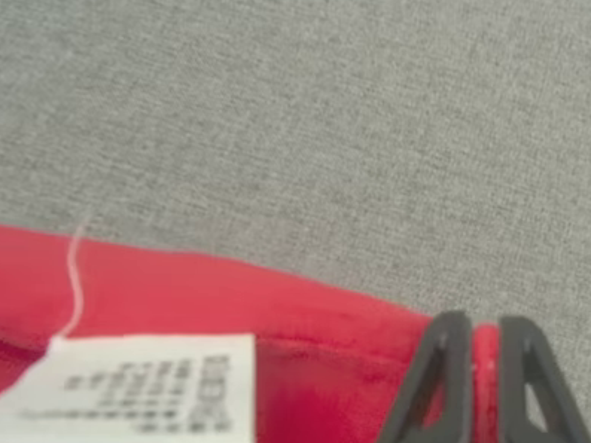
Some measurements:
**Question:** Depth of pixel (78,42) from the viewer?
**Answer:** ~0.237 metres

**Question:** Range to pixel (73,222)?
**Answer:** ~0.204 metres

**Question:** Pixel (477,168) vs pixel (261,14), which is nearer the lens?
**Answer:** Pixel (477,168)

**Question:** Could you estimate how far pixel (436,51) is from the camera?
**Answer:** ~0.234 metres

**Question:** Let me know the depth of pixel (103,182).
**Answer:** ~0.210 metres

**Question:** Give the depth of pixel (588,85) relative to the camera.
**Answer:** ~0.226 metres

